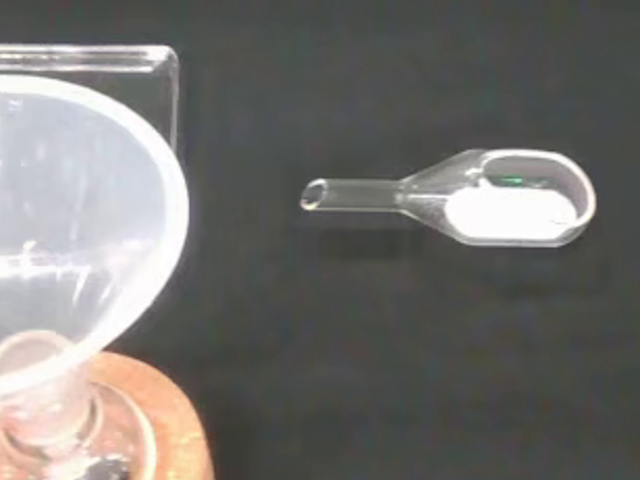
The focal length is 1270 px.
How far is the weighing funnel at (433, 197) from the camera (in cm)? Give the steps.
Real size ≈ 11.2 cm
Edge pixels: (302, 197), (595, 197)
Apparent size = 595 - 302 = 293 px
Depth = focal length * real size / apparent size = 1270 * 11.2 / 293 = 48.5 cm
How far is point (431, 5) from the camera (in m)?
0.54
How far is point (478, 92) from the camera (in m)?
0.51
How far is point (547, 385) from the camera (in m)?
0.44
